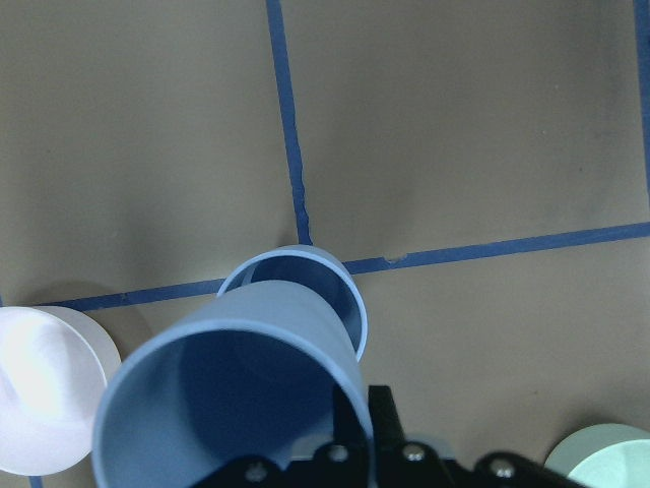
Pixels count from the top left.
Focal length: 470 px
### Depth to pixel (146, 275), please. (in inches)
The depth is 13.3 in.

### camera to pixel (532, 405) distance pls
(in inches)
About 13.2 in.

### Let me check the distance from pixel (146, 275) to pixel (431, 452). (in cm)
Best guess: 27.3 cm.

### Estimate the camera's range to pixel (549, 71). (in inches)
Depth: 12.2 in.

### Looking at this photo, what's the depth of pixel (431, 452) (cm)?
Maybe 11.4 cm.

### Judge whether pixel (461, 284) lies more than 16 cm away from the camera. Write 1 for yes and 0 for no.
1

